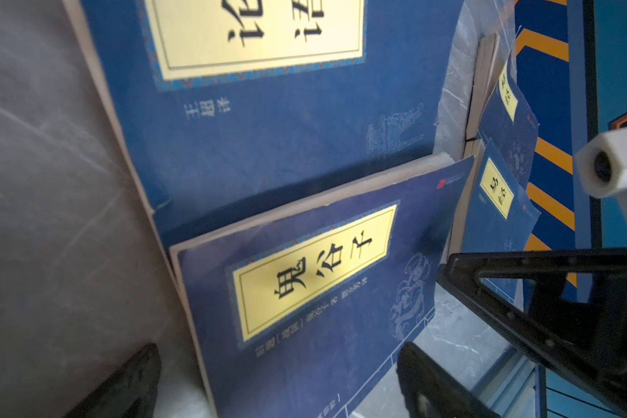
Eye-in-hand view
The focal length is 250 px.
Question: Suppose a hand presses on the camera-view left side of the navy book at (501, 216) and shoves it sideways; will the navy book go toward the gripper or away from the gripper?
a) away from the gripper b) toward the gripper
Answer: a

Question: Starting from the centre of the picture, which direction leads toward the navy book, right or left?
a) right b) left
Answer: a

